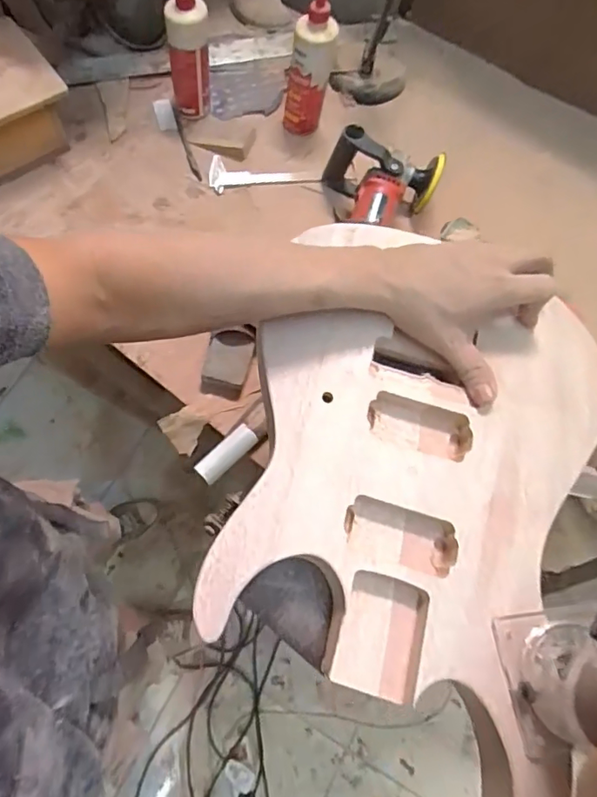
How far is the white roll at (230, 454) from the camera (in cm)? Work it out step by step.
Edges: (200, 478), (253, 430)
Real size: about 9.8 cm
Size in the image = sqrt((253 - 200)^2 + (478 - 430)^2) = 72 px
Focal length: about 530 px
Depth = focal length * real size / size in the image = 530 * 9.8 / 72 = 72.1 cm
